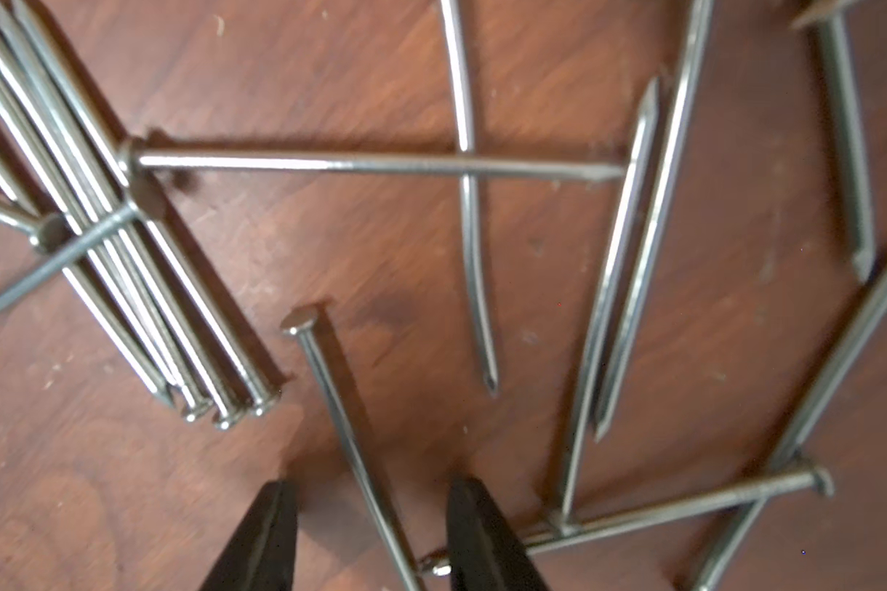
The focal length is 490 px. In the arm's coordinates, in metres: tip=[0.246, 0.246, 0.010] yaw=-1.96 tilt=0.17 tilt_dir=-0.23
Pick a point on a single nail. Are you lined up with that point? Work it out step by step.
Single nail: at (359, 461)
Where the gripper would land: (377, 511)
Gap right in the picture ≈ -0.003 m
Gap up in the picture ≈ 0.011 m
Picture right, in the arm's axes = (cos(yaw), sin(yaw)) = (cos(-1.96), sin(-1.96)) = (-0.379, -0.925)
Picture up, in the arm's axes = (-sin(yaw), cos(yaw)) = (0.925, -0.379)
Move = gap right × picture right + gap up × picture up = -0.003 × (-0.379, -0.925) + 0.011 × (0.925, -0.379) = (0.011, -0.001) m
Goal = tip + move = (0.246, 0.246) + (0.011, -0.001) = (0.257, 0.245) m
Distance to move = √(0.011² + (-0.001)²) = 0.011 m
Lined up (within 0.02 m)? 0.011 < 0.02, so yes
